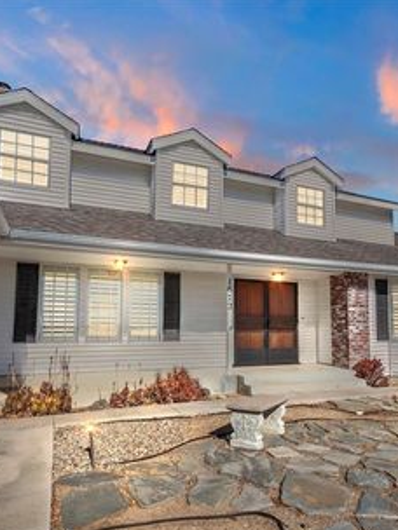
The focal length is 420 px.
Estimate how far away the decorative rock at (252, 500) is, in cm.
370.1
